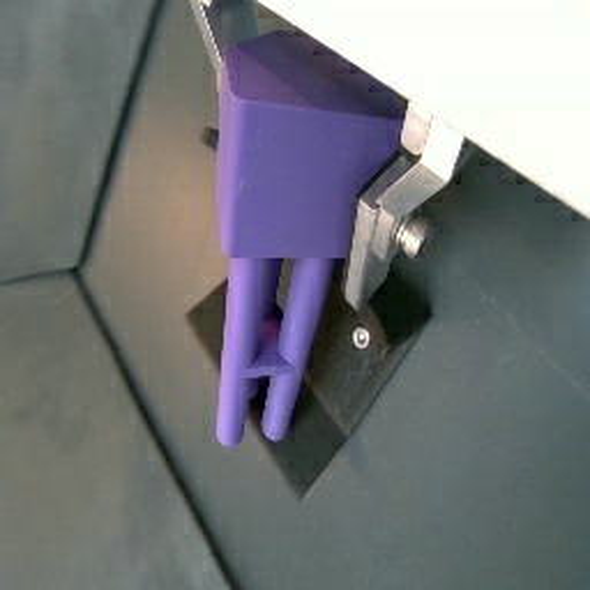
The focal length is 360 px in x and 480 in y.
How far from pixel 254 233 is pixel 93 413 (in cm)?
28.6

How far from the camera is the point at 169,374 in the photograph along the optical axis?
323 mm

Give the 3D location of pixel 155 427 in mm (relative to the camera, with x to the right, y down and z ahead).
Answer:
(-125, 94, 339)

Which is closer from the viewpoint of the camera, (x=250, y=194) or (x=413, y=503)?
(x=250, y=194)

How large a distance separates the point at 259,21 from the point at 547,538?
284mm

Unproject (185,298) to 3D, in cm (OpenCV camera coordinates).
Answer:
(-8.7, 0.2, 30.5)

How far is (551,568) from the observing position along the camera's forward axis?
17.4cm

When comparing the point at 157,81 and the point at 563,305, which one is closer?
the point at 563,305

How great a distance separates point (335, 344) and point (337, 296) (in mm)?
23

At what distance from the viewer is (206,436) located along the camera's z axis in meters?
0.302

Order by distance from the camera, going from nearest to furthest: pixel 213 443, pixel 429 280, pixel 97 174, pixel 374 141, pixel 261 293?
1. pixel 374 141
2. pixel 261 293
3. pixel 429 280
4. pixel 213 443
5. pixel 97 174

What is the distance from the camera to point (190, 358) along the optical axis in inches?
12.09

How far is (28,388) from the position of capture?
1.141ft

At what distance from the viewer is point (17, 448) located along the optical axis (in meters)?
0.327

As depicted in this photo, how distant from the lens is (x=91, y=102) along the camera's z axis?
1.058 ft

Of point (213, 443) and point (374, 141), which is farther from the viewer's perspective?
point (213, 443)

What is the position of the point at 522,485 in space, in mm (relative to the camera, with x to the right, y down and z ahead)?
(118, 72, 179)

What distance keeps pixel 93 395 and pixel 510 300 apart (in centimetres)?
34.8

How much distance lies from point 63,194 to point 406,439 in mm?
354

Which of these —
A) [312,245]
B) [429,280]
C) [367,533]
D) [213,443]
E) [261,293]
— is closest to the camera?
[312,245]

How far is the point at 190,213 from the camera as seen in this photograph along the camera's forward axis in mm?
296

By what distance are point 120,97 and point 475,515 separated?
1.184 ft

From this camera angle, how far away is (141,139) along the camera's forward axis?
0.324 meters
